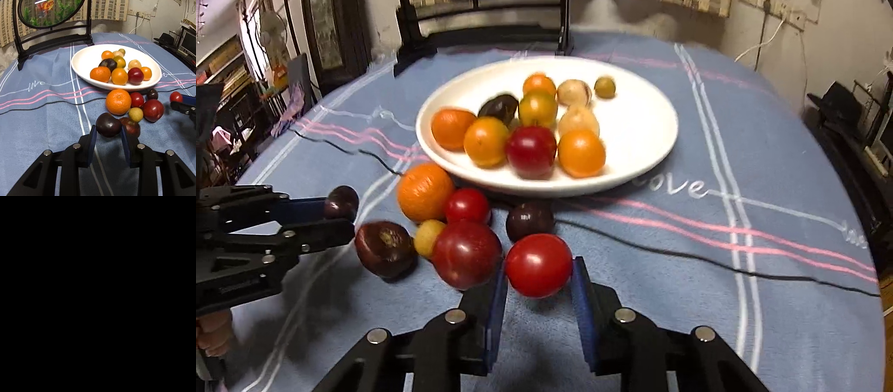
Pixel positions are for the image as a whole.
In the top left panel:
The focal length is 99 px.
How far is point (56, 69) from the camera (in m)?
0.254
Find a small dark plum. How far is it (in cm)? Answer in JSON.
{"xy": [152, 94], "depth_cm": 19.1}
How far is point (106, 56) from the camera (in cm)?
26.6
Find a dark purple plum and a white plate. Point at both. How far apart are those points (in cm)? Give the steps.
Dark purple plum: at (108, 124), depth ≈ 10.9 cm
White plate: at (82, 64), depth ≈ 26.2 cm
Gap in the image plane ≈ 15.3 cm
Depth gap = 26.2 - 10.9 = 15.3 cm
Distance = √(gap in the image plane² + depth gap²) = √(15.3² + 15.3²) = 21.6 cm
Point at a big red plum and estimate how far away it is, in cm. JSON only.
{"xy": [153, 109], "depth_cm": 15.4}
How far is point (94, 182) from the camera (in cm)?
10.3
